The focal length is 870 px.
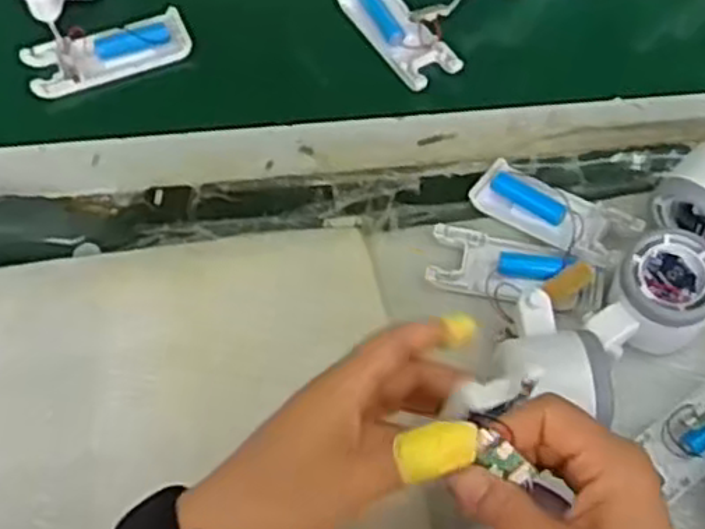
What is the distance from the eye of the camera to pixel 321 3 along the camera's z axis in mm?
639

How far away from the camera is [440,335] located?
407 millimetres

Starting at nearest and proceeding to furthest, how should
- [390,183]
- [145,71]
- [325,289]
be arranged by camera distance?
1. [325,289]
2. [390,183]
3. [145,71]

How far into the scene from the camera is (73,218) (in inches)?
22.01

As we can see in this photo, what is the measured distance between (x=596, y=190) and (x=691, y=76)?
7.03 inches

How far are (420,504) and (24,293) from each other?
0.859ft

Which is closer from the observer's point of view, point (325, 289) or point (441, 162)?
point (325, 289)

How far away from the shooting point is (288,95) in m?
0.614

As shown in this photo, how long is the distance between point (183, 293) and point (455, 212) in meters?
0.172

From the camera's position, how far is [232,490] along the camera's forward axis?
1.157 ft

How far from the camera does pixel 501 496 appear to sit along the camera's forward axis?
353 mm

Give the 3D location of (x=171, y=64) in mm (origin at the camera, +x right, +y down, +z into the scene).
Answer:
(-119, -135, 624)

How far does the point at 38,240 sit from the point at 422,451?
0.307 m

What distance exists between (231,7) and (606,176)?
0.289 meters

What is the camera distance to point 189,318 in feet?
1.668

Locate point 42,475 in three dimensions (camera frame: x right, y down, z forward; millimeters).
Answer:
(-158, 110, 475)

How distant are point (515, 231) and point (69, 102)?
1.011 feet

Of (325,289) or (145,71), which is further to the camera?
(145,71)

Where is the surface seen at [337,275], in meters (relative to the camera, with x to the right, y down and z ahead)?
(-0.007, 0.007, 0.515)

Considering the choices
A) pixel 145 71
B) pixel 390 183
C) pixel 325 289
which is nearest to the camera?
pixel 325 289

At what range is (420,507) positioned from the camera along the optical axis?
45.2cm

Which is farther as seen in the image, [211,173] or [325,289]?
[211,173]

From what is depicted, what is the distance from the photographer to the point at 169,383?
493 millimetres
